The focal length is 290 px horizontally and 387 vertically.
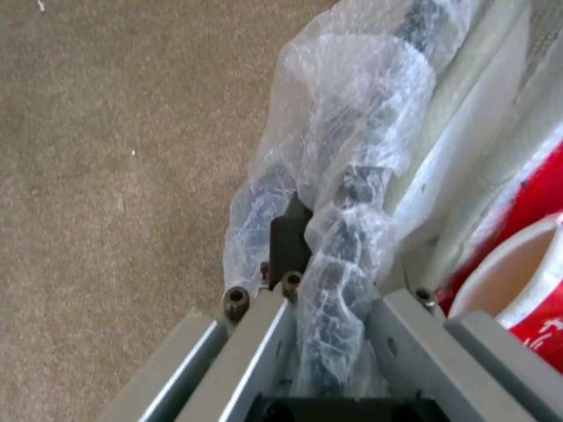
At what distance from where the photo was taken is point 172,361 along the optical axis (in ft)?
0.240

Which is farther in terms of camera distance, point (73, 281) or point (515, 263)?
point (73, 281)

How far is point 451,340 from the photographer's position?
0.076 metres

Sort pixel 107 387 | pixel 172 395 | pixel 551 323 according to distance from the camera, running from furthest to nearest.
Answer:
pixel 107 387 → pixel 551 323 → pixel 172 395

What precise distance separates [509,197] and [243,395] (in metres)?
0.130

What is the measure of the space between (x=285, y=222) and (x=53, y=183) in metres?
0.397

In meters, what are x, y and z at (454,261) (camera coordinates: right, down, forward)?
(0.088, 0.018, 0.143)

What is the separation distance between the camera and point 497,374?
7.2 centimetres

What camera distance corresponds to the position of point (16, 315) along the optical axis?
346 mm

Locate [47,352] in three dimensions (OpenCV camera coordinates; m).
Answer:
(-0.281, 0.126, 0.341)

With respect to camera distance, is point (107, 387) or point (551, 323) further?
point (107, 387)

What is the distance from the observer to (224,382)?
0.069 meters

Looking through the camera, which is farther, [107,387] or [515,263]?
[107,387]

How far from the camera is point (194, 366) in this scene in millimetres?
76

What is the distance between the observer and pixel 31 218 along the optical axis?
1.208ft

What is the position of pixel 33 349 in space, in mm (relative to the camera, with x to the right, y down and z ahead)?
(-297, 123, 340)

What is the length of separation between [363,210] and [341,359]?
3.8 centimetres

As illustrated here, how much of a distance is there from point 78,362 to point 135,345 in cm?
6.8

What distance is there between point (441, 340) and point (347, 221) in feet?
0.125

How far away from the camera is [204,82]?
0.424 m

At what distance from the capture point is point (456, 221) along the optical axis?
0.138 meters

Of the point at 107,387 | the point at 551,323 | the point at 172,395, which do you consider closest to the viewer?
the point at 172,395

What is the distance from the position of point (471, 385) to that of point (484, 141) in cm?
9.2
